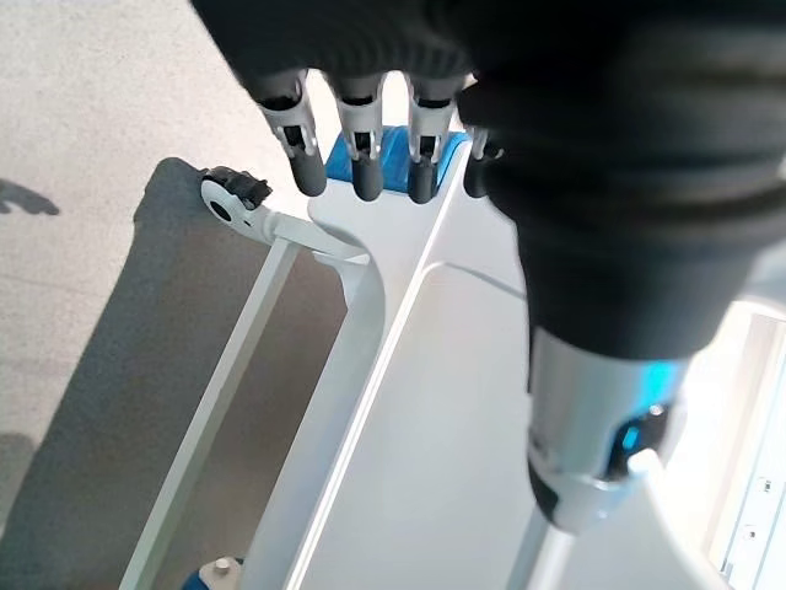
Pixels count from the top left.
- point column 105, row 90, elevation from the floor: 0 millimeters.
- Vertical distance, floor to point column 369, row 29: 591 millimeters.
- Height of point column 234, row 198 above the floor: 96 millimeters.
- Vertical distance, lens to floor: 642 millimeters.
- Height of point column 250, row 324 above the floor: 174 millimeters.
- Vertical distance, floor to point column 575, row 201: 627 millimeters.
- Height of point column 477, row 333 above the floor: 552 millimeters.
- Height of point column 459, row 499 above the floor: 576 millimeters.
